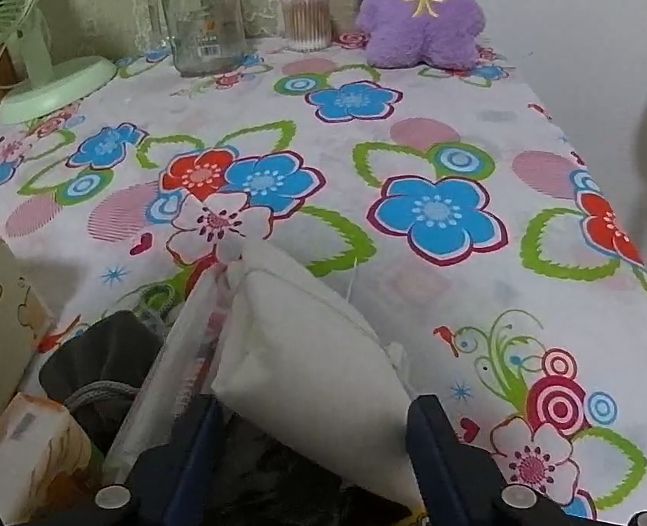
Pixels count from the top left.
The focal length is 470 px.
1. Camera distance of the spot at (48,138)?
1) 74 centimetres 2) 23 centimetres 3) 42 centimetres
3) 42 centimetres
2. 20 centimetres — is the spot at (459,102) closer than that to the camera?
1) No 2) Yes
1) No
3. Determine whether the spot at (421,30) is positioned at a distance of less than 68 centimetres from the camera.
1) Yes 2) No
1) Yes
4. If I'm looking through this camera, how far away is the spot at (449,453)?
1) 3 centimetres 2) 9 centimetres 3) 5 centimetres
2) 9 centimetres
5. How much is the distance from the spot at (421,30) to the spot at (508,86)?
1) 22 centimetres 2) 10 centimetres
2) 10 centimetres
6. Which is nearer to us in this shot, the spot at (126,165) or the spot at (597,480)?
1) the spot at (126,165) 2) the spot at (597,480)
2) the spot at (597,480)
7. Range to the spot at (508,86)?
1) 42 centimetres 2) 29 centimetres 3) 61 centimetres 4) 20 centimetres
1) 42 centimetres
